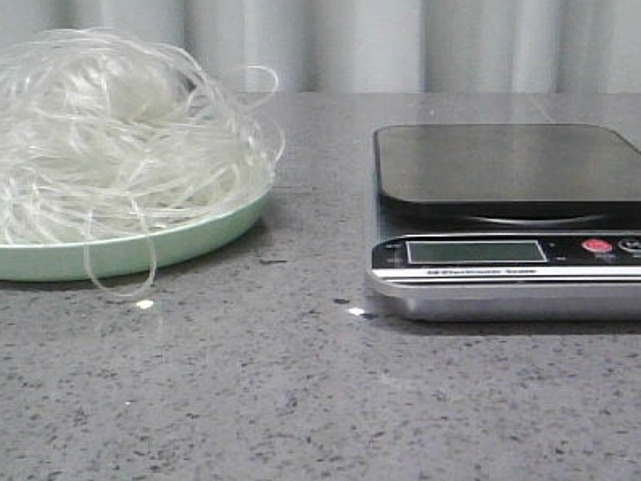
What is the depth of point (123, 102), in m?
0.374
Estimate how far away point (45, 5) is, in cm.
76.2
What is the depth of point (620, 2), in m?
0.797
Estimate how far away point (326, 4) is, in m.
0.811
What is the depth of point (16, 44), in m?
0.758
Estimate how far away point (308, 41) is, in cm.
81.1
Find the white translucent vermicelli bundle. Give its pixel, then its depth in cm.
(81, 135), 34.3 cm
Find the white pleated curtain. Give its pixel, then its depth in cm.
(337, 4), 80.4 cm
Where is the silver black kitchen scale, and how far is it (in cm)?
(493, 222), 34.7 cm
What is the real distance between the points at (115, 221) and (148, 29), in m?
0.467
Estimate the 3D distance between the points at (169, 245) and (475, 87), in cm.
56.0
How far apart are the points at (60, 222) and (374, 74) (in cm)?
47.9
